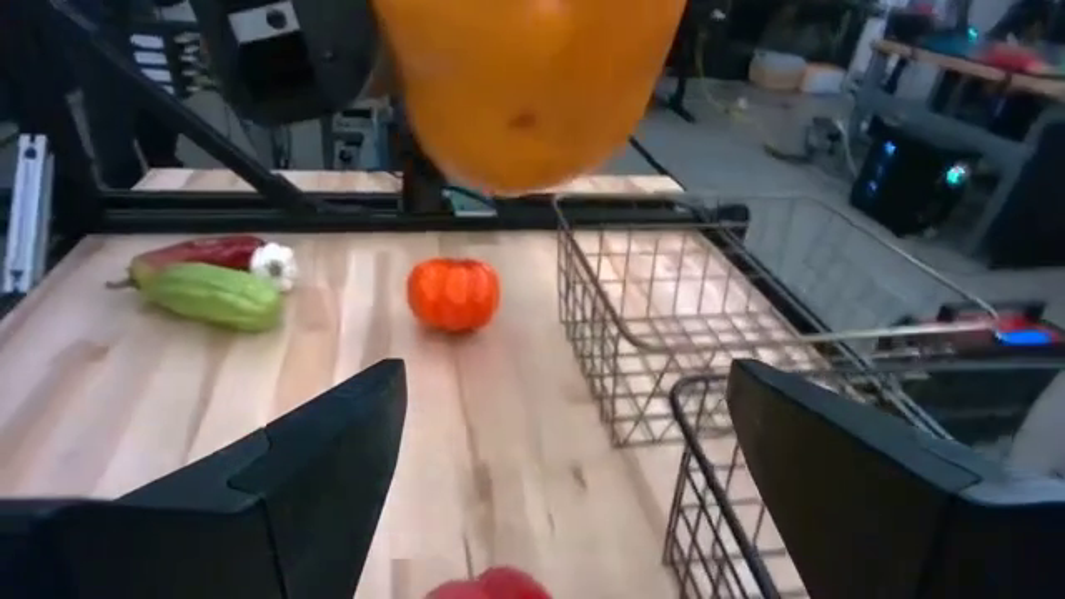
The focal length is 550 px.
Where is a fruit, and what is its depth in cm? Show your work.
Location: (453, 285)
Edges: (408, 295), (498, 295)
Apparent span = 498 − 408 = 90 px
True span ≈ 7.7 cm
Distance from the camera = focal length × true span ÷ apparent span = 550 × 7.7 ÷ 90 = 47.1 cm
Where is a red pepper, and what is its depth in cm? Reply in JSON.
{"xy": [227, 250], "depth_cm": 52.6}
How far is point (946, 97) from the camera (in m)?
3.068
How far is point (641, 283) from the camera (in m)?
0.601
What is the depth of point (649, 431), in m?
0.417
